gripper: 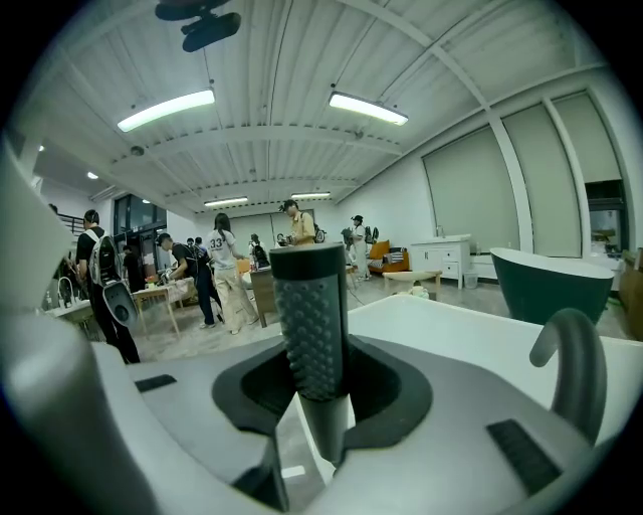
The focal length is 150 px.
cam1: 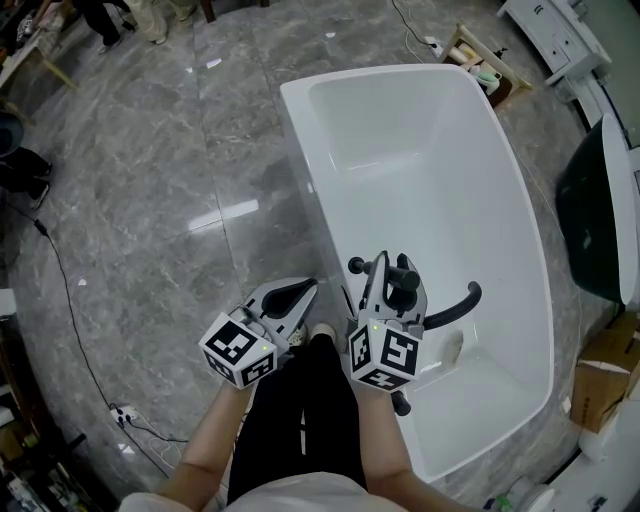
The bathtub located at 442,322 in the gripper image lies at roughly 58 cm from the camera.
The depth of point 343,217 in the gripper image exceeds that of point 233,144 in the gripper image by 328 cm.
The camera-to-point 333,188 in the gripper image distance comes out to 476 cm.
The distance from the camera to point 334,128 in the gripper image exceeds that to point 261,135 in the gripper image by 31 cm.
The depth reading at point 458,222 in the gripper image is 223 cm.
